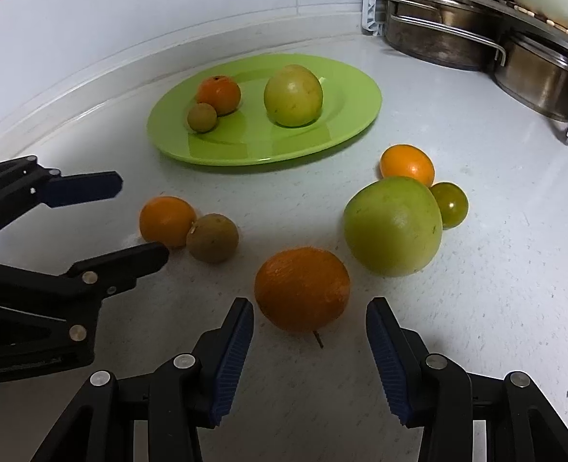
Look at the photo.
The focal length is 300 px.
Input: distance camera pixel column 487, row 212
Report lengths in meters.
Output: 0.17 meters
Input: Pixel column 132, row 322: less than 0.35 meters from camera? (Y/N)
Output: Y
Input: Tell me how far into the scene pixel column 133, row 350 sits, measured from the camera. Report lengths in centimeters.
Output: 14 centimeters
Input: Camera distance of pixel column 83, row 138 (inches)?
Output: 12 inches
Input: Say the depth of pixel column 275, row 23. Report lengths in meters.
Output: 0.39 meters
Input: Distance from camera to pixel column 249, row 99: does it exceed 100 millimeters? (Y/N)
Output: Y
